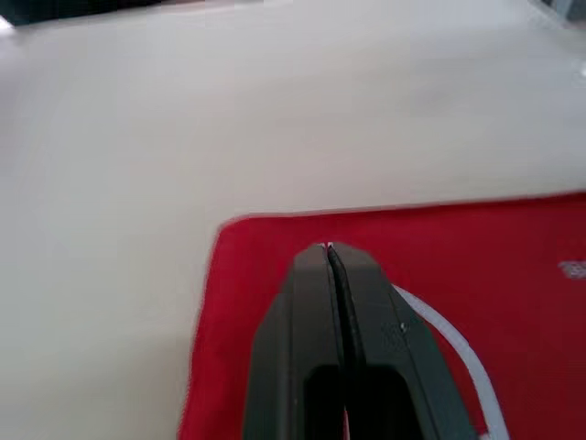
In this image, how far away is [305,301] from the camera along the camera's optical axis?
0.216 ft

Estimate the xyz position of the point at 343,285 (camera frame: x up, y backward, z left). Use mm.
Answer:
(-13, -72, -10)

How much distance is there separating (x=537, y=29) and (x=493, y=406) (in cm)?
31.2

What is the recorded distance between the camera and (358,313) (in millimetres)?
64

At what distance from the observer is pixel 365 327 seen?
0.202 ft

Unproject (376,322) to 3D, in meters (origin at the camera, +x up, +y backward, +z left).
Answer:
(-0.017, -0.063, -0.014)

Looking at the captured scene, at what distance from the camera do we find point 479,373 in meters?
0.099

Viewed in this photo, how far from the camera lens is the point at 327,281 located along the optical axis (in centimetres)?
7.2

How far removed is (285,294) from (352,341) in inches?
0.61

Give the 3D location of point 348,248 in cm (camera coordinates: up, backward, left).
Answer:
(-0.6, -8.6, -1.3)

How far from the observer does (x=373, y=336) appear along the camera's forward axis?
0.060 meters

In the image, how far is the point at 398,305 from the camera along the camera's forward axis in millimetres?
67

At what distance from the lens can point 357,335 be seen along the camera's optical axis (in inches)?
2.38

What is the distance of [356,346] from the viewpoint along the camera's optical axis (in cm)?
5.9
